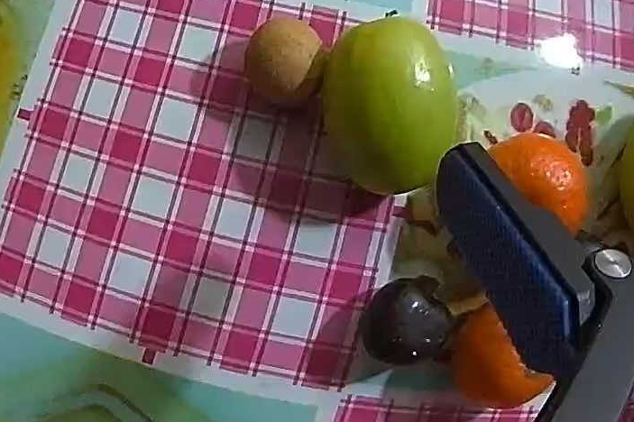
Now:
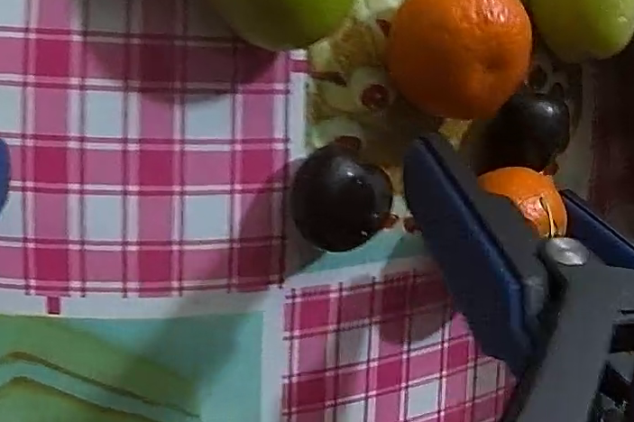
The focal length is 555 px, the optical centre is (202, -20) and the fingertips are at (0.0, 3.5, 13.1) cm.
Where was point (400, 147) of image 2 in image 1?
[471, 293]
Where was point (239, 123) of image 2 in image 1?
[339, 247]
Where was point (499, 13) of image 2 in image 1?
[563, 178]
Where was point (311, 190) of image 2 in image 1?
[382, 311]
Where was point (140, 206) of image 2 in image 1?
[243, 295]
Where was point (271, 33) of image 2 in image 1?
[374, 180]
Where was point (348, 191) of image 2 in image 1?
[412, 317]
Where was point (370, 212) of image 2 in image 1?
[427, 338]
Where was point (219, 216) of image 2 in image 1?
[304, 319]
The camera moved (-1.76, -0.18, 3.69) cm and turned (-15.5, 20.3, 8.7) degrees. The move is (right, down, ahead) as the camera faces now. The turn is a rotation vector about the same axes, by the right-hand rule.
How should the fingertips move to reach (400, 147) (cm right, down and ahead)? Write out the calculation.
Same point in image 1: (471, 293)
Lens distortion: too large to triangulate
Estimated depth: about 14.6 cm
Right of the camera: about 5.6 cm
Down from the camera: about 4.7 cm
From the fingertips = (right, down, depth) - fingertips = (5.6, 4.7, 14.6) - (0.0, 3.5, 13.1) = (5.6, 1.2, 1.5) cm
Between the fingers? no
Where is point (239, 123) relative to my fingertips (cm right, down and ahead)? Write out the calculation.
Same point in image 1: (339, 247)
Lens distortion: too large to triangulate
Estimated depth: about 13.8 cm
Right of the camera = (x - centre x) * depth / focal length = (239 - 202) * 13.8 / 555 = 0.9 cm
Down from the camera = (y - centre y) * depth / focal length = (123 - (-20)) * 13.8 / 555 = 3.6 cm
From the fingertips = (right, down, depth) - fingertips = (0.9, 3.6, 13.8) - (0.0, 3.5, 13.1) = (0.9, 0.1, 0.7) cm
Between the fingers? maybe
